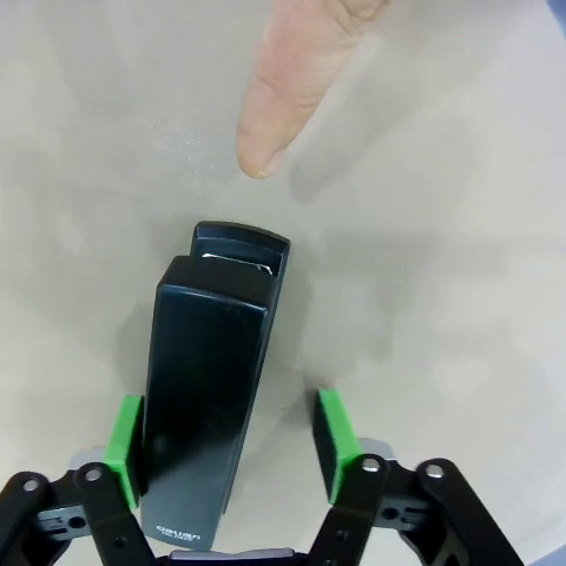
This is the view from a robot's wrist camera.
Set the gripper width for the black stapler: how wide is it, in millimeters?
27 mm.
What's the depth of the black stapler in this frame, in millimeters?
103 mm.
